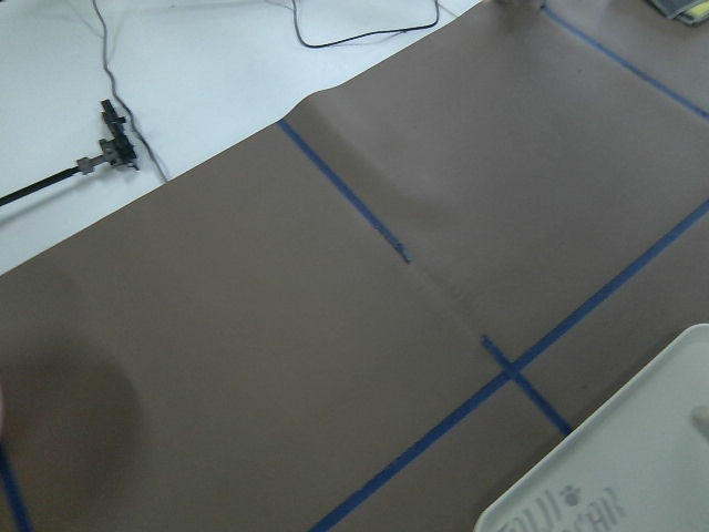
Operator: Give me the depth of point [132, 341]. Give it in centimetres.
Robot: 51.7
Operator: What's the camera's distance to point [274, 469], in centimetres?
Robot: 44.9
Operator: I need to know: is point [382, 272] over 110 centimeters from the camera? (Y/N)
Robot: N.
Operator: What's the range from the camera to point [661, 302], in centimetres?
Robot: 48.9
Operator: Guess how far point [285, 296] is from the lens. Give it in centimetres.
Robot: 52.6
